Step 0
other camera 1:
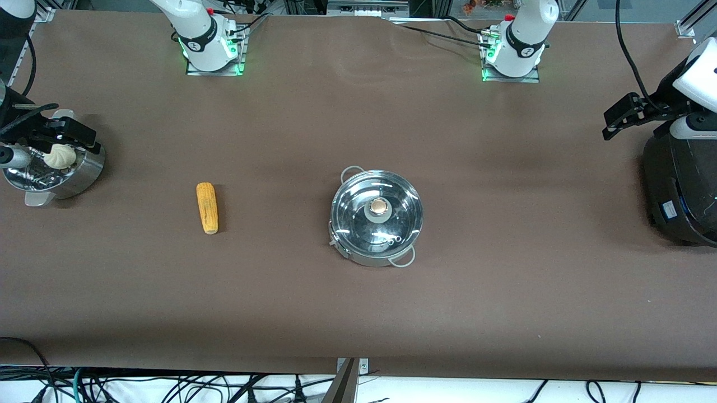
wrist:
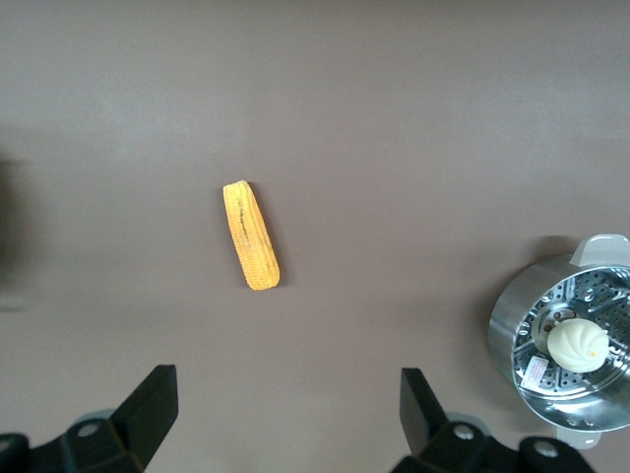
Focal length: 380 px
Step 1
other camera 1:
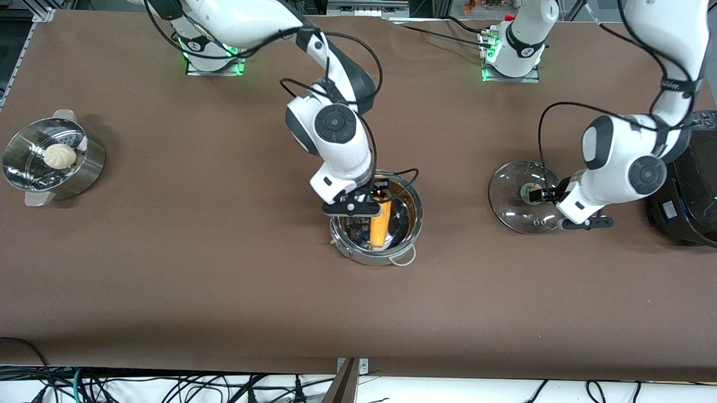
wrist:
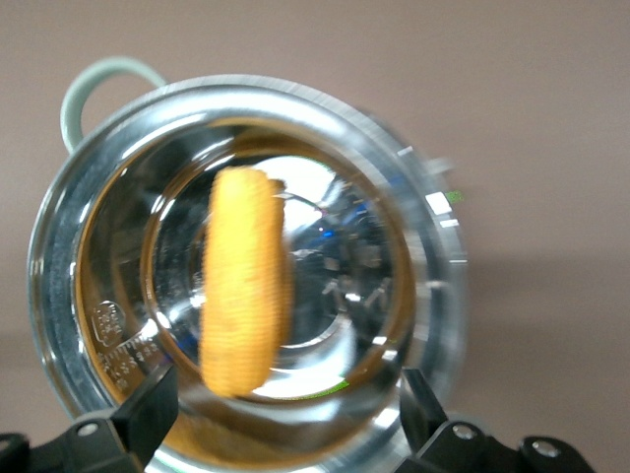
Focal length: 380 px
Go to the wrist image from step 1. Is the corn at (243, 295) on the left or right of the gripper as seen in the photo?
Left.
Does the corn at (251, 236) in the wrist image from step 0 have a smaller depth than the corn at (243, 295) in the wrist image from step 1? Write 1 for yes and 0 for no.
0
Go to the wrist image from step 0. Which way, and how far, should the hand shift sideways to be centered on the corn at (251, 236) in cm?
Left by 7.5 centimeters.
